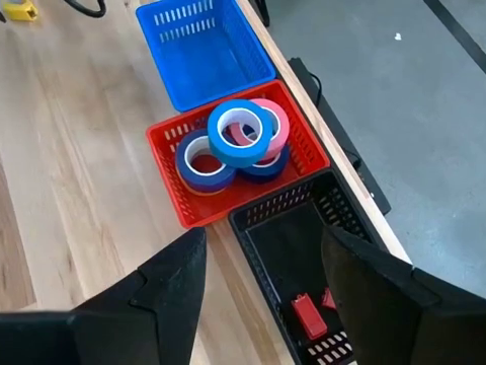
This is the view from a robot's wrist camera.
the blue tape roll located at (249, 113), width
6.0 centimetres
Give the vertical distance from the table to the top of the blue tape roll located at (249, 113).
7.7 centimetres
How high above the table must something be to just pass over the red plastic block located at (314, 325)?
2.6 centimetres
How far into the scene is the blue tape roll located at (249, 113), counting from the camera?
31.4 centimetres
